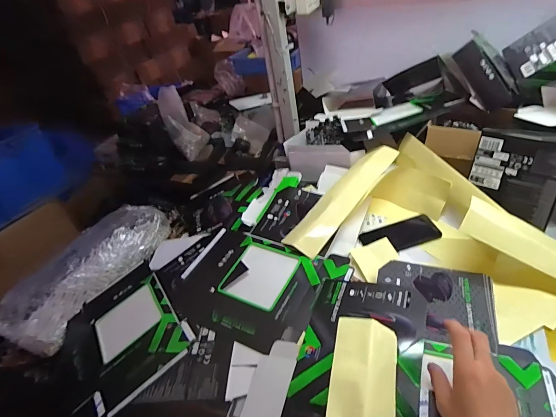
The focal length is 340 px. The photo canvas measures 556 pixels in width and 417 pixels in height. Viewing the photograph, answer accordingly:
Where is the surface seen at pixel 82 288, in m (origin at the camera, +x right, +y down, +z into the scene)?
(-0.426, 0.176, 0.791)

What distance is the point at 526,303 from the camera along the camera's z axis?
546 millimetres

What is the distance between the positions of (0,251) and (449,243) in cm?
108.0

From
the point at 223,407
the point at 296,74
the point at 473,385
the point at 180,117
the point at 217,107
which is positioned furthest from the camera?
the point at 217,107

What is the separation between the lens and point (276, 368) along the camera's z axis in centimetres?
52.6

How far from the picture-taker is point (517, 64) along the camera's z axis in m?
0.732

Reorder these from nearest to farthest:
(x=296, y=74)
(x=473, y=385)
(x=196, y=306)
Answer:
1. (x=473, y=385)
2. (x=196, y=306)
3. (x=296, y=74)

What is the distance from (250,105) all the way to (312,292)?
2.731 feet

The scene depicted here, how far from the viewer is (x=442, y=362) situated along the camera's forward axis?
1.420ft

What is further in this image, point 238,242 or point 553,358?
point 238,242

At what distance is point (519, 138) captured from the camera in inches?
23.41

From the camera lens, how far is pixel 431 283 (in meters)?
0.567

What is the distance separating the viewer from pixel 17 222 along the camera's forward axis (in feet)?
3.232

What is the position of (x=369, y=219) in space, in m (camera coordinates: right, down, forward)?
(0.210, 0.025, 0.759)

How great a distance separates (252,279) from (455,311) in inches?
14.26

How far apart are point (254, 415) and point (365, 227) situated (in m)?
0.427

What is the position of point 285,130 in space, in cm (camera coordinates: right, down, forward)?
(2.6, -23.7, 102.5)

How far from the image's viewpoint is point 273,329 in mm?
574

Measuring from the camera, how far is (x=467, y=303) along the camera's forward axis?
0.526 metres

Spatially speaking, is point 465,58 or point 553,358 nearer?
point 553,358

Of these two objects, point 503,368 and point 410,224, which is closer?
point 503,368

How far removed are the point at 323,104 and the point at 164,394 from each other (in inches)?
33.37

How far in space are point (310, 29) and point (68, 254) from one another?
3.016 feet
